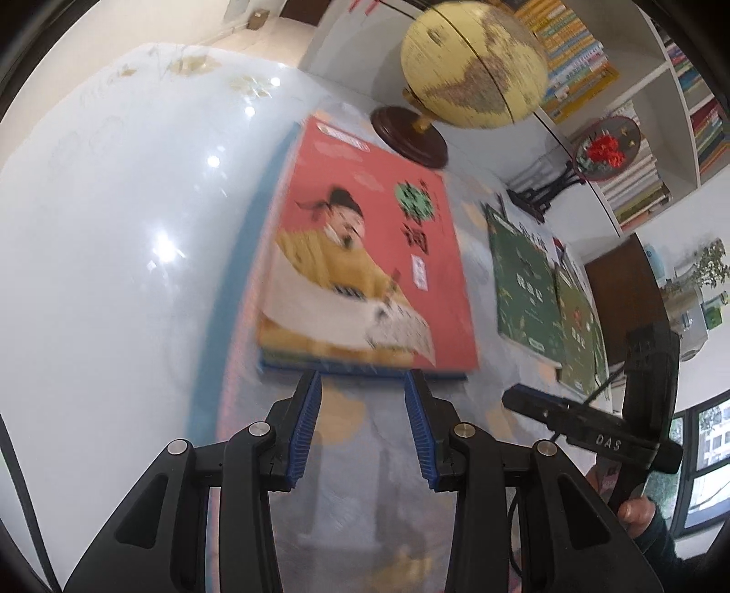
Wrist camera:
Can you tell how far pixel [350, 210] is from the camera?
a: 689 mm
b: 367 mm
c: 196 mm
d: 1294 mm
c
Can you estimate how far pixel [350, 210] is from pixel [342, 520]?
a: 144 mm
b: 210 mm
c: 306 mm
b
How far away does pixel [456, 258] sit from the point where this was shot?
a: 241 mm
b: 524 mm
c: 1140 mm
a
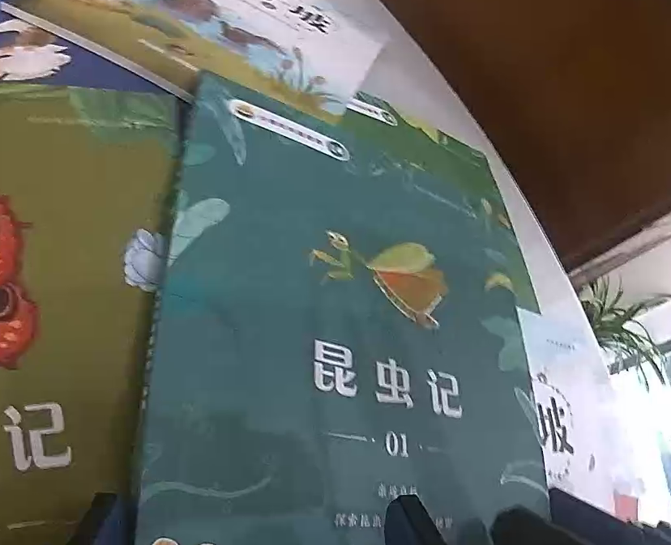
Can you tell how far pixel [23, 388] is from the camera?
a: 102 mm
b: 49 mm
a
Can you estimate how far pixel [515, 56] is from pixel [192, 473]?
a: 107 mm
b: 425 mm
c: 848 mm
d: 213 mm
b
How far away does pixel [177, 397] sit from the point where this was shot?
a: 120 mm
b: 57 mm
a
